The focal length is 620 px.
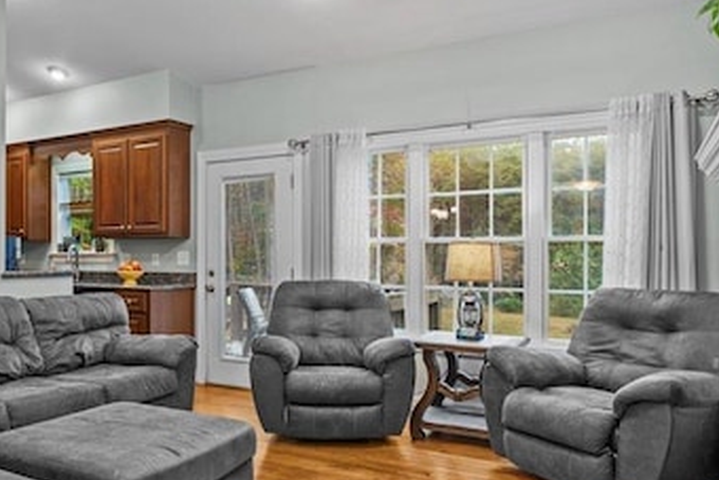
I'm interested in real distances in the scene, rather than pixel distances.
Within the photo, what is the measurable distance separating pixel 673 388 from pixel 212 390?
11.9ft

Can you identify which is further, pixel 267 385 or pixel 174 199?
pixel 174 199

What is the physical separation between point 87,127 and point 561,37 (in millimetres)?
4077

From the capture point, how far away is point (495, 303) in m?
4.56

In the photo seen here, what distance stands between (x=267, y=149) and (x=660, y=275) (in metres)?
2.98

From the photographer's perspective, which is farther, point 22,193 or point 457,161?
point 22,193

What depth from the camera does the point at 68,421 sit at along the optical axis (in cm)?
249

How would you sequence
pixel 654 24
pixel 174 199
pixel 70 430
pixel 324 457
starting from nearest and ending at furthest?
pixel 70 430, pixel 324 457, pixel 654 24, pixel 174 199

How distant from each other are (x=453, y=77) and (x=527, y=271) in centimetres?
148

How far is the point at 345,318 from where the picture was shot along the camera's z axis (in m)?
4.28

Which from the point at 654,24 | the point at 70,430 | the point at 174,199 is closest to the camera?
the point at 70,430

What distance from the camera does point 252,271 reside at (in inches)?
211

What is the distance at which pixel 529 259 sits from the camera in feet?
14.6

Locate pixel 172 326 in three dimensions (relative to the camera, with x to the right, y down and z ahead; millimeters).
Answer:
(-1652, 762, 5257)

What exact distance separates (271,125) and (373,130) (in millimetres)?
947

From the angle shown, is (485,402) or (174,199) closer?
(485,402)

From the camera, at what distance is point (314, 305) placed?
14.2ft

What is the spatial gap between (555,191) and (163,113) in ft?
10.4

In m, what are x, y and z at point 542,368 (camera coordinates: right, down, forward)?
(0.93, 0.68, 3.43)

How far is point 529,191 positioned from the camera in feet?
14.7

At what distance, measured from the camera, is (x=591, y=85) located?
169 inches

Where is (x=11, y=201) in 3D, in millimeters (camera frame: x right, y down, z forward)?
(-3619, -397, 6001)

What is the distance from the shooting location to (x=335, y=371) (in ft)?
12.7
